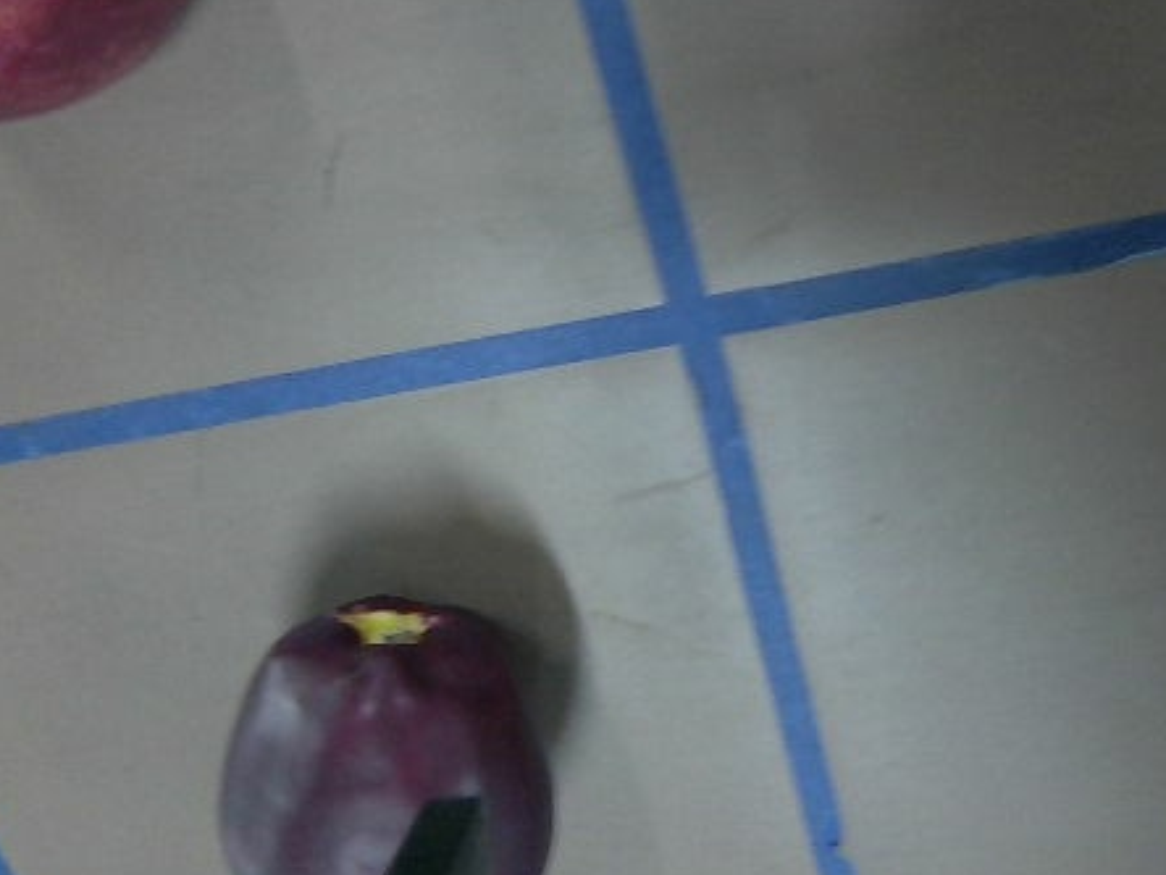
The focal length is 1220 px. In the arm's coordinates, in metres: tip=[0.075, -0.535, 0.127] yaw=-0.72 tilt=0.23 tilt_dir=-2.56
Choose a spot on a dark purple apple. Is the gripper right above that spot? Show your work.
Dark purple apple: at (379, 710)
Going straight down, the gripper lands at: (829, 444)
Offset right in the image: about -0.099 m
Offset up in the image: about -0.044 m
Image right, in the arm's axes = (cos(yaw), sin(yaw)) = (cos(-0.72), sin(-0.72)) = (0.752, -0.659)
Image up, in the arm's axes = (-sin(yaw), cos(yaw)) = (0.659, 0.752)
Move = offset right * image right + offset up * image up = -0.099 * (0.752, -0.659) + (-0.044) * (0.659, 0.752) = (-0.103, 0.032) m
New position = tip + move = (0.075, -0.535) + (-0.103, 0.032) = (-0.028, -0.503) m
Length of the move = sqrt((-0.103)^2 + 0.032^2) = 0.108 m
Lined up (within 0.02 m)? 0.108 >= 0.02, so no
